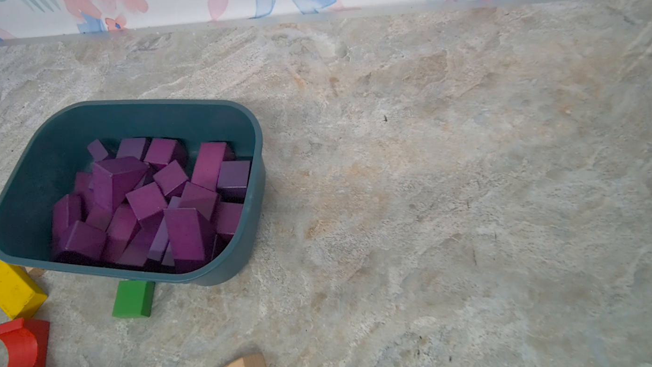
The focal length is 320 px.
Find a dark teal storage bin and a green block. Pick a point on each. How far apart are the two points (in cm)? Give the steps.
Dark teal storage bin: at (20, 184), depth ≈ 31.1 cm
Green block: at (133, 297), depth ≈ 29.8 cm
Difference across the image ≈ 15.4 cm
Depth difference = 31.1 − 29.8 = 1.3 cm
Distance = √(difference across the image² + depth difference²) = √(15.4² + 1.3²) = 15.5 cm
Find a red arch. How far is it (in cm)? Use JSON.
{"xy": [18, 357], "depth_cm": 29.3}
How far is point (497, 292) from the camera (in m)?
0.28
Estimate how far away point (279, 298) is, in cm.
29.4
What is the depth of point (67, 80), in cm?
47.9
